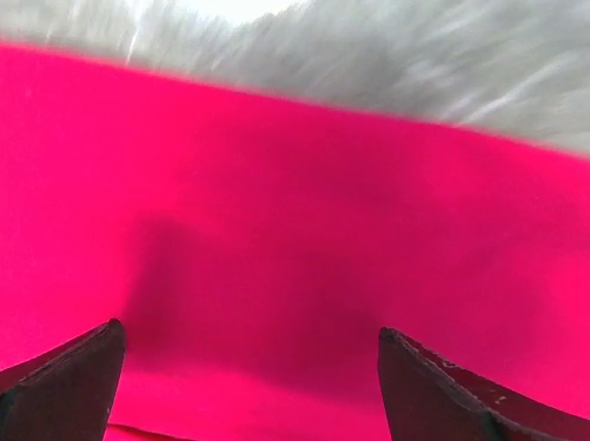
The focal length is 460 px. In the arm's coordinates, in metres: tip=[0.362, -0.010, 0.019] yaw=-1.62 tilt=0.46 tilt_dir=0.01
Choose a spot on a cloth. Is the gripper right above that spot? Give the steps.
Cloth: at (253, 232)
Going straight down, the gripper lands at: (250, 324)
Offset right in the image ≈ 0.001 m
Offset up in the image ≈ 0.033 m
Image right, in the arm's axes = (cos(yaw), sin(yaw)) = (cos(-1.62), sin(-1.62)) = (-0.049, -0.999)
Image up, in the arm's axes = (-sin(yaw), cos(yaw)) = (0.999, -0.049)
Move = offset right × image right + offset up × image up = 0.001 × (-0.049, -0.999) + 0.033 × (0.999, -0.049) = (0.033, -0.003) m
New position = tip + move = (0.362, -0.010) + (0.033, -0.003) = (0.395, -0.013) m
Length of the move = √(0.033² + (-0.003)²) = 0.033 m
Lined up (within 0.02 m)? 0.033 ≥ 0.02, so no
